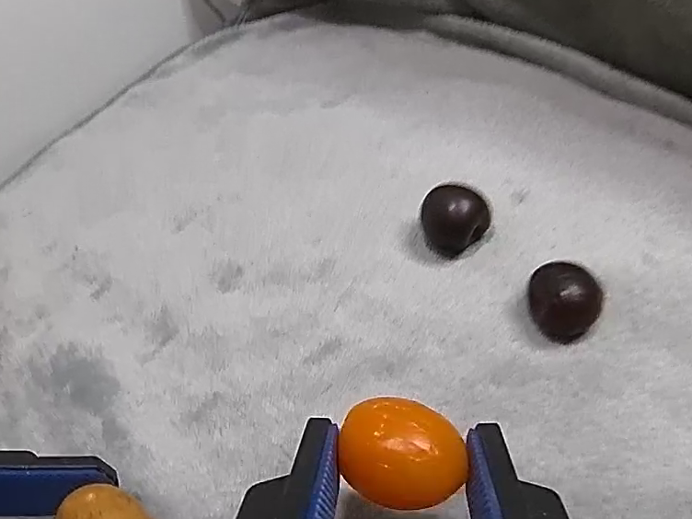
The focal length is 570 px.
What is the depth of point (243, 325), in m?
0.191
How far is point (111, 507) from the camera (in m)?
0.116
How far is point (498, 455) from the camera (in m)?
0.106
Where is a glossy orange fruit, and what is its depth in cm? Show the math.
Position in the image: (404, 453)
Edges: (403, 397), (403, 512)
Size in pixels = 512 - 397 = 115 px
True size ≈ 2.4 cm
Distance from the camera = focal length × true size / size in pixels = 570 × 2.4 / 115 = 11.9 cm
